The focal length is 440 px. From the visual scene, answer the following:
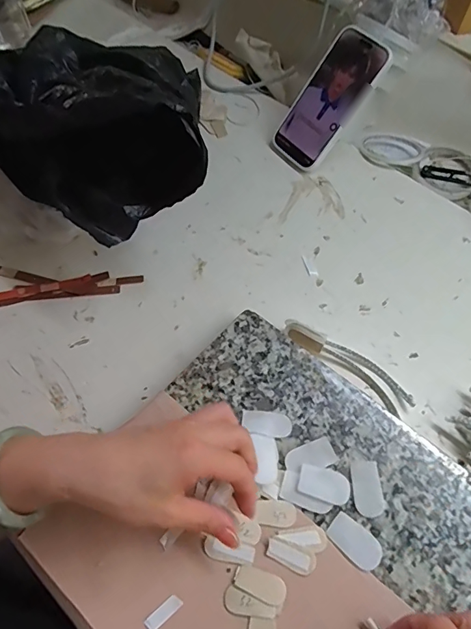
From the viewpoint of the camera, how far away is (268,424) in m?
0.38

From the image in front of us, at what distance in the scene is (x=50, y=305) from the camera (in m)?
0.48

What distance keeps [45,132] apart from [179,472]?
13.12 inches

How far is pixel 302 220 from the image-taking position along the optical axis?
552 mm

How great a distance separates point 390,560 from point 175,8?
0.97 m

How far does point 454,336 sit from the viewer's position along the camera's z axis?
47.6cm

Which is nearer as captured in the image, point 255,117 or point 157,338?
point 157,338

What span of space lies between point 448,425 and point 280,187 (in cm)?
34.8

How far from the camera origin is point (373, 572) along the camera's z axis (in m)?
0.34

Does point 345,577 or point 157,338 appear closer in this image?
point 345,577

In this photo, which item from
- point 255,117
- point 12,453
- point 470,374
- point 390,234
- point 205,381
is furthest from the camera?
point 255,117

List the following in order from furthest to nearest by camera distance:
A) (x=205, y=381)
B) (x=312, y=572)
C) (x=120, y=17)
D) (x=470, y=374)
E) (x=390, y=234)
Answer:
(x=120, y=17), (x=390, y=234), (x=470, y=374), (x=205, y=381), (x=312, y=572)

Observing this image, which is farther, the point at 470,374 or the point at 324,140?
the point at 324,140

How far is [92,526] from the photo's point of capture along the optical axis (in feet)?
1.10

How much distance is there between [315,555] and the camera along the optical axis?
0.34 metres

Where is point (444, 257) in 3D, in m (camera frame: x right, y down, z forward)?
(0.252, -0.069, 0.529)

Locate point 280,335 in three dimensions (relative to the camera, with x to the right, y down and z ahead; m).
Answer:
(0.045, 0.021, 0.439)

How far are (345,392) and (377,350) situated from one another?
78 millimetres

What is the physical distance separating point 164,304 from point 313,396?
0.615 feet

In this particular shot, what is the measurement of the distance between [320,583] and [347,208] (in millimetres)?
419

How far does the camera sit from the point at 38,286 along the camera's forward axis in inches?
18.97

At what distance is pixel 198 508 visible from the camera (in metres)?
0.31

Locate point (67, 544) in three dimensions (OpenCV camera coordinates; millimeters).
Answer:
(-128, 175, 335)
